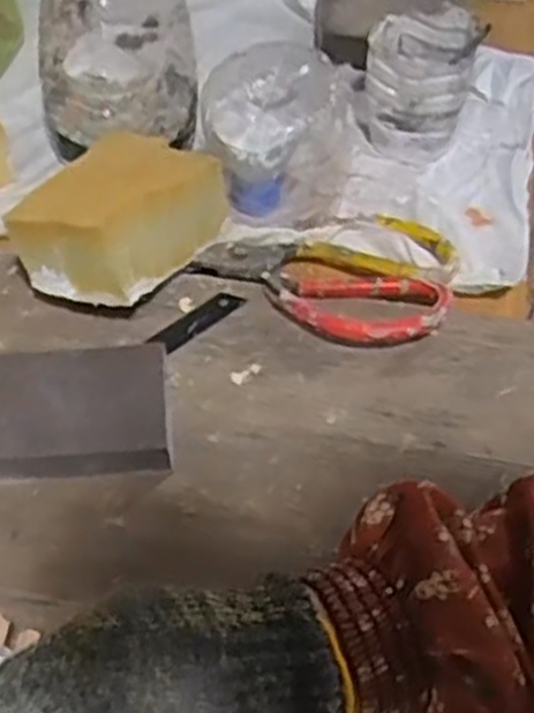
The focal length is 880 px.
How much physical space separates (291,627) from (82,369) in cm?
25.2

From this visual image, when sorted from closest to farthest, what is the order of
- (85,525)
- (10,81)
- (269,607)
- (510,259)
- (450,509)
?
(269,607), (450,509), (85,525), (510,259), (10,81)

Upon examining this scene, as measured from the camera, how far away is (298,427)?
494 mm

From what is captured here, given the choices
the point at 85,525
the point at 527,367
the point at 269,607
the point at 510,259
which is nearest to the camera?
the point at 269,607

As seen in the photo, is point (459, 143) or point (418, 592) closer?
point (418, 592)

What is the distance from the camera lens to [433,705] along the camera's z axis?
28.5 cm

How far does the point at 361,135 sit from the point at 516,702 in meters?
0.443

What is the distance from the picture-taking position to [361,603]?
0.950 feet

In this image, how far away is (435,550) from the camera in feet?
0.963

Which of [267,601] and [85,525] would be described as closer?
[267,601]

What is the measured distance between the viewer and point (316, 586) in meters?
0.294

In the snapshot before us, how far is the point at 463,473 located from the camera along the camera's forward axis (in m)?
0.477

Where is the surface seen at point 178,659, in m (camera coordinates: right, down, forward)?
(-0.026, 0.089, 0.250)

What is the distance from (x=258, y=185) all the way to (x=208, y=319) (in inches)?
3.66

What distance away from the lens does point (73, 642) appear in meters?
0.247

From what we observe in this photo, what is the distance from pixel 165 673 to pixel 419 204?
0.420m

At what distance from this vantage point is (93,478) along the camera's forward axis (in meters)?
0.474

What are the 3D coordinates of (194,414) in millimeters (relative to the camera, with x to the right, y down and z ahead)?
(-41, 34, 500)

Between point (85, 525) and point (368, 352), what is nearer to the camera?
point (85, 525)

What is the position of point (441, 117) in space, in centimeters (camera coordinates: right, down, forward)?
(11.1, -14.8, 60.4)

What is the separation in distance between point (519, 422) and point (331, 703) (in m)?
0.268

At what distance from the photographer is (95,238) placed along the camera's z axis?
0.498 m

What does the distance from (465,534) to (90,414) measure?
9.20 inches
